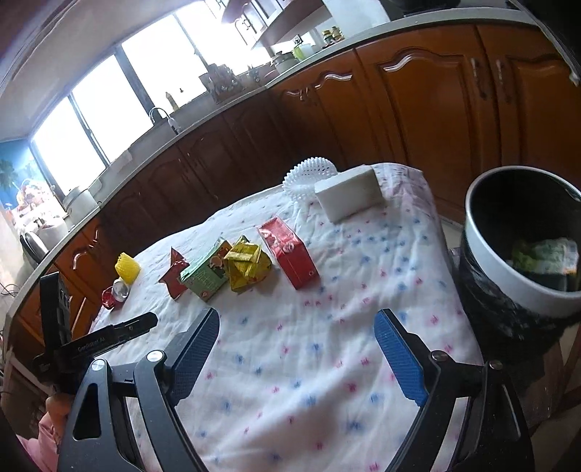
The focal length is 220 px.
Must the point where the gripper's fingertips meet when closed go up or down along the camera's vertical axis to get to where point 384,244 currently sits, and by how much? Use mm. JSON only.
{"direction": "up", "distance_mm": 42}

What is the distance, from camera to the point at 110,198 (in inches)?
42.57

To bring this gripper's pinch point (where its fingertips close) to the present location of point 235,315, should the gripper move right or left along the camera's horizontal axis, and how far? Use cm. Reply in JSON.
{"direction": "left", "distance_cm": 7.0}

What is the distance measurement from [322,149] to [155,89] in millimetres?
1639

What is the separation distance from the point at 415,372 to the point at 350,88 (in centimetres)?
92.7

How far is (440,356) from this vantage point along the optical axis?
66mm

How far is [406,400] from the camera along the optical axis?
0.11 metres

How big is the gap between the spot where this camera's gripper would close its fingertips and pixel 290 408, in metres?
0.08

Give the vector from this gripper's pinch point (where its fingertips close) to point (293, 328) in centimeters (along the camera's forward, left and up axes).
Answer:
(7.2, 0.3, -3.7)

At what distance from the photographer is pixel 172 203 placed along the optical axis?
130.0cm

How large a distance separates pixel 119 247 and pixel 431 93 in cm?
175.0

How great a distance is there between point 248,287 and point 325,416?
0.595 feet

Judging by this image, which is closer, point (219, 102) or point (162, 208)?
point (162, 208)

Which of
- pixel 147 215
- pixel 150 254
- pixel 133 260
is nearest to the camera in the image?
pixel 133 260

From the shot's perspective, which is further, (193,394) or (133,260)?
(133,260)

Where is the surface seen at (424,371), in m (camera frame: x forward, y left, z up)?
(0.062, -0.046, -0.044)

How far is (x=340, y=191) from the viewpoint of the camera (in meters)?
0.26

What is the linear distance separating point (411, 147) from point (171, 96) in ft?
6.18

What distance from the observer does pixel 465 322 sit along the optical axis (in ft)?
0.43

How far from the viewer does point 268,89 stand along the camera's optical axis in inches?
46.91

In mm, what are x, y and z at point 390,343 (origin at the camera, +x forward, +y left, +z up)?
(91, -44, -44)

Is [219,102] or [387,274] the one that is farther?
[219,102]

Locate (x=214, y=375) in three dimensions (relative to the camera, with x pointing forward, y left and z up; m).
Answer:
(0.193, 0.084, -0.130)

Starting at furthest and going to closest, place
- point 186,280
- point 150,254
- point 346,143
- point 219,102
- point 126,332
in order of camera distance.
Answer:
point 219,102
point 346,143
point 150,254
point 186,280
point 126,332

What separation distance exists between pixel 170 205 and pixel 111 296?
3.380 feet

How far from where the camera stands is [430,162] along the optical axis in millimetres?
624

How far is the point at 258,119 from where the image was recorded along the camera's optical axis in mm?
1289
